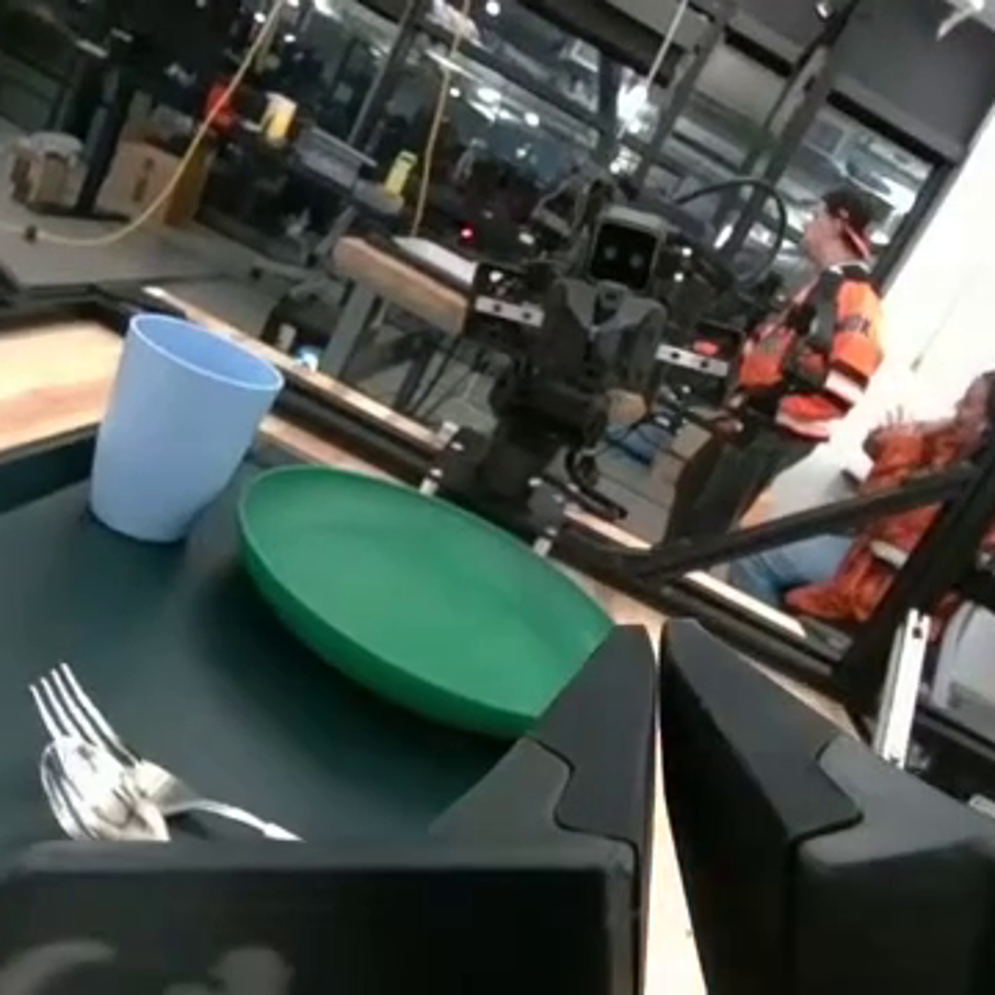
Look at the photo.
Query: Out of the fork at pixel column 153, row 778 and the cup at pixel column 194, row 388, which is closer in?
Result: The fork
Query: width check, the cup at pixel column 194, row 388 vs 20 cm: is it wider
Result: No
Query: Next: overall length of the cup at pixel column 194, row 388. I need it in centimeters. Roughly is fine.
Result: ~11 cm
